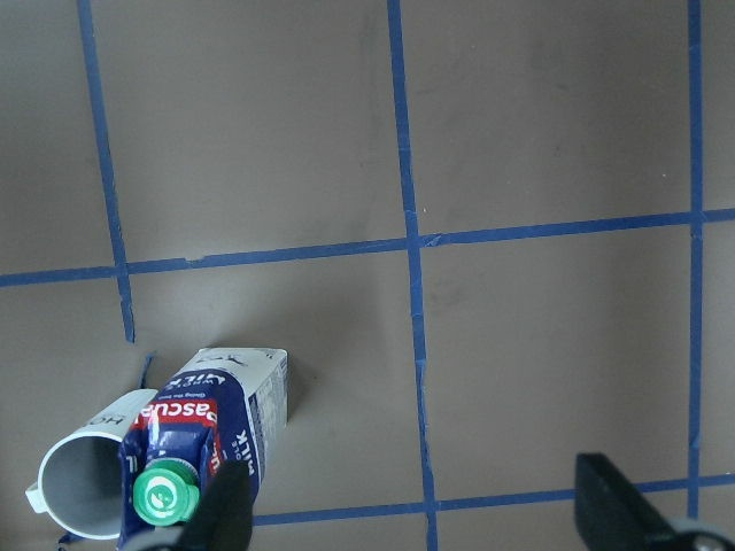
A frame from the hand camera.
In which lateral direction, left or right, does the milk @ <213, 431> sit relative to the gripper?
Left.
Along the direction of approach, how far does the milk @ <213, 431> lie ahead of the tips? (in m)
0.126 metres.
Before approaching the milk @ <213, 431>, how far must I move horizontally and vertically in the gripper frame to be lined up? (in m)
Left: 0.097 metres; down: 0.041 metres.
